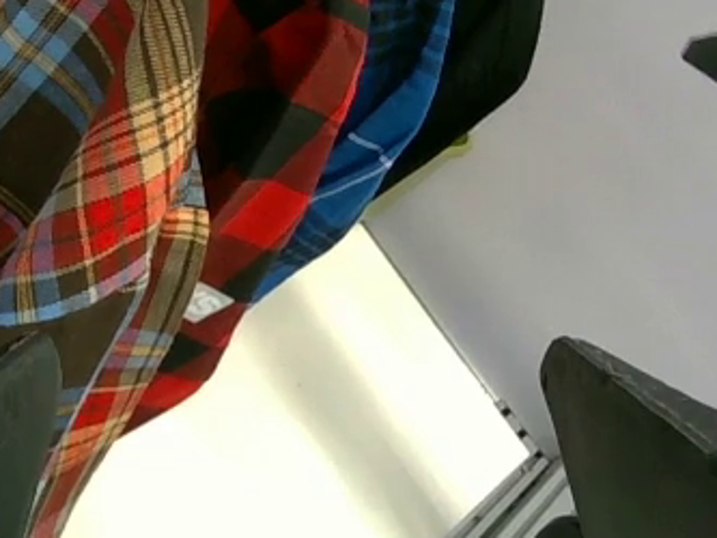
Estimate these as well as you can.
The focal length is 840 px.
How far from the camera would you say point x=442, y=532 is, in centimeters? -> Approximately 77.3 centimeters.
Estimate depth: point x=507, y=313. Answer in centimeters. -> Approximately 101.6 centimeters.
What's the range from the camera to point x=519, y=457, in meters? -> Approximately 0.909 meters.
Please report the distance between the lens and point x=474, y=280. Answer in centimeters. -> Approximately 102.9 centimeters.
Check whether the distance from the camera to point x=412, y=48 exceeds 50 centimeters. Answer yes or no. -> No.
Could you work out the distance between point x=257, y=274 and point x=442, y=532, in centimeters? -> Approximately 46.5 centimeters.
